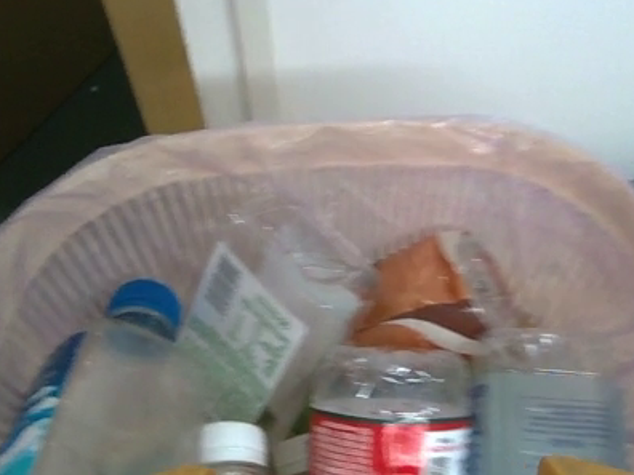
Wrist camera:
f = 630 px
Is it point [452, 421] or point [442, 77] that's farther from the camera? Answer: Point [442, 77] is more distant.
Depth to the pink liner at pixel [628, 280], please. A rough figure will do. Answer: Depth: 23 centimeters.
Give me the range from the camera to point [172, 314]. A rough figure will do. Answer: Roughly 27 centimeters from the viewpoint.
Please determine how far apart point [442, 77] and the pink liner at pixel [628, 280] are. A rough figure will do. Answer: Looks like 34 centimeters.
